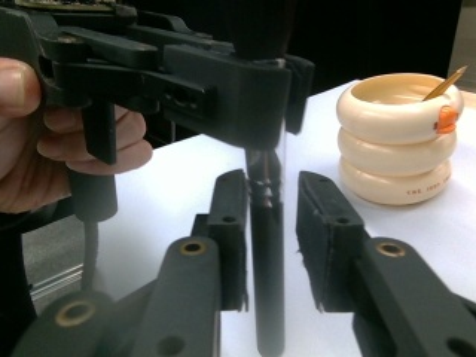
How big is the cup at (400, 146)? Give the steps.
Actual span: about 12.9 cm
Edge pixels: (400, 73), (400, 204)
Apparent span = 204 - 73 = 131 px
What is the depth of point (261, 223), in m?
0.092
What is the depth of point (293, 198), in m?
0.344
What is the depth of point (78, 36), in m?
0.109
